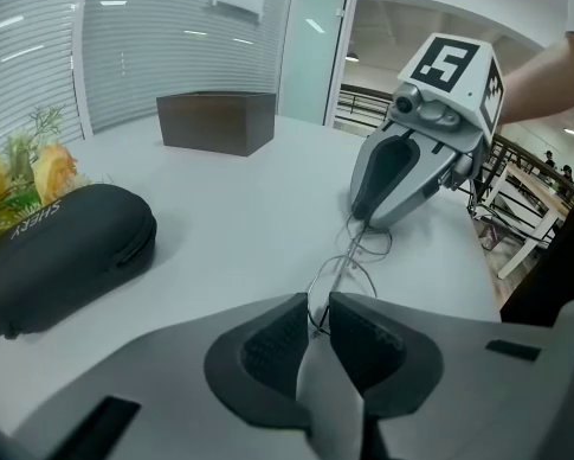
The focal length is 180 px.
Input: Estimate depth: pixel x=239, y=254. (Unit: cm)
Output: About 14.9 cm
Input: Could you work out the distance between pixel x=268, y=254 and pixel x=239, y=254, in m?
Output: About 0.023 m
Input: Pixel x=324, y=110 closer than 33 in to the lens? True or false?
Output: False
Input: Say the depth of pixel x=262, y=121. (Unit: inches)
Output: About 11.8 in
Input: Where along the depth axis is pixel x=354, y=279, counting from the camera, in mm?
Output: About 133 mm
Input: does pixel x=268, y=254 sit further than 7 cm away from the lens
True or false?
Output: True
